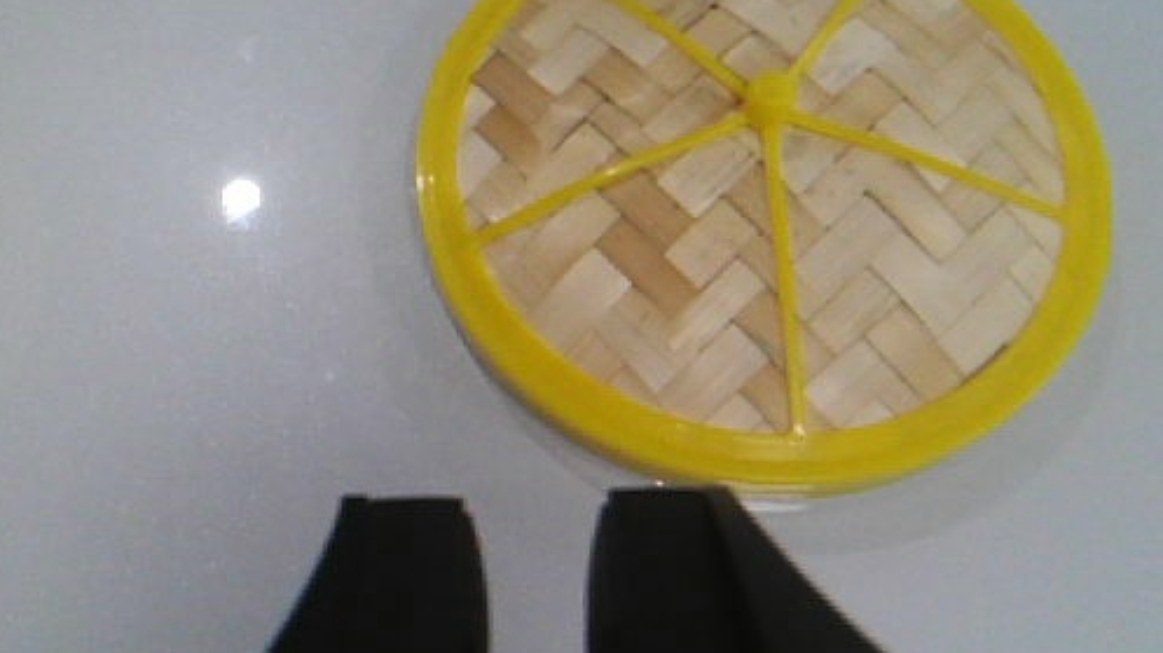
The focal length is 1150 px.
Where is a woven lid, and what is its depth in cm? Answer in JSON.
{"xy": [764, 176], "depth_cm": 34.7}
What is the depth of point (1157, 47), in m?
0.411
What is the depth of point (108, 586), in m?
0.333
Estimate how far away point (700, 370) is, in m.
0.333
